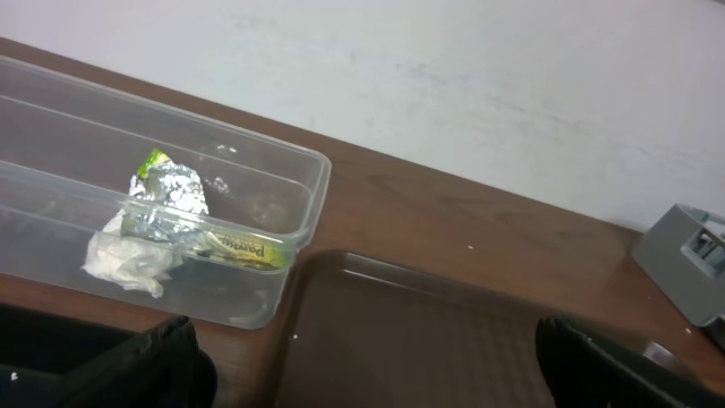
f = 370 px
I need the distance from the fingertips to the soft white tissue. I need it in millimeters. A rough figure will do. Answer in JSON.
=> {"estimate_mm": 228}
